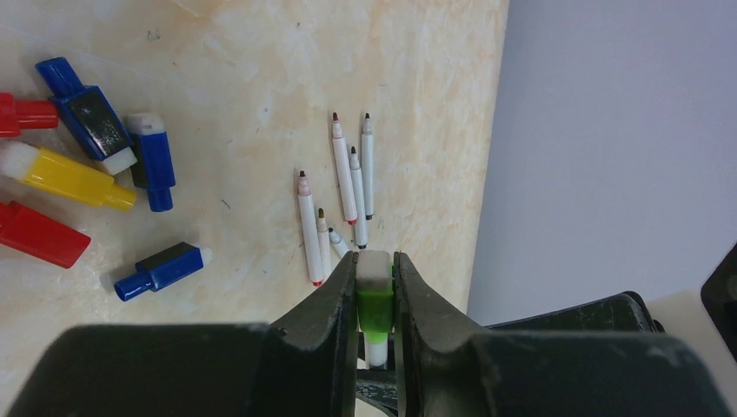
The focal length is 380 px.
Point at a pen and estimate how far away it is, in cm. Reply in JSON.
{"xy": [339, 141], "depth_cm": 26.0}
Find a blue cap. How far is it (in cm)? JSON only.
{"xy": [55, 69], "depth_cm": 12.0}
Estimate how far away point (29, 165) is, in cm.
11.7
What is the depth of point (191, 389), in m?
0.03
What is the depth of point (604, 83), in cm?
58.1
